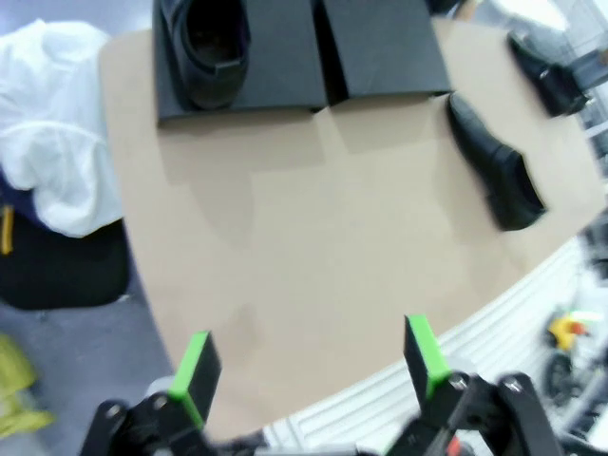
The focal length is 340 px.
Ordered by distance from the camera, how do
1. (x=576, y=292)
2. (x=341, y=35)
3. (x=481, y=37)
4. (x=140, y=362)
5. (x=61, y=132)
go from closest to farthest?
(x=341, y=35)
(x=61, y=132)
(x=481, y=37)
(x=576, y=292)
(x=140, y=362)

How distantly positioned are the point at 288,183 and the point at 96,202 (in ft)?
1.76

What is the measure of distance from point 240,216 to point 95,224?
1.793ft

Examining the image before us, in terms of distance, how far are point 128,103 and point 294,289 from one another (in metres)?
0.34

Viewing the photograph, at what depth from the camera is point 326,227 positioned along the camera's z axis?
18.30 inches

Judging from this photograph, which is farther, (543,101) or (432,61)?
(543,101)

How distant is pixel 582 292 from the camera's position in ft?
2.55

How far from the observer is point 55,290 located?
0.76 metres

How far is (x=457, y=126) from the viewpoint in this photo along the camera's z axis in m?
0.56

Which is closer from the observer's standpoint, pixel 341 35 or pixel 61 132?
pixel 341 35

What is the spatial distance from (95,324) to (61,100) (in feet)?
3.02

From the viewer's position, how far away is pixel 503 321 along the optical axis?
70.2 centimetres

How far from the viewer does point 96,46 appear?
21.56 inches

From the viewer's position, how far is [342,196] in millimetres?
481

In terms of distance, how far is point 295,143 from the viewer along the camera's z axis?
0.47 meters

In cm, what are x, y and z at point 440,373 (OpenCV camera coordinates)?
(4.7, 4.9, 10.6)

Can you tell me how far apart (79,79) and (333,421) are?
2.744 feet

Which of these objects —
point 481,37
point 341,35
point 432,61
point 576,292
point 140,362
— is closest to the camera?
point 341,35

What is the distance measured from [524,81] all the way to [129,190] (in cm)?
92.8

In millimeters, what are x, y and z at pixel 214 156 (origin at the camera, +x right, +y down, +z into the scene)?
(-118, -101, 436)

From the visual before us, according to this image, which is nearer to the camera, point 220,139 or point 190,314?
point 190,314

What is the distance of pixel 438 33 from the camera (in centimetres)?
63.2

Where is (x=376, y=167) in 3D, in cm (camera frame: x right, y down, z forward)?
(10.9, -9.9, 50.7)
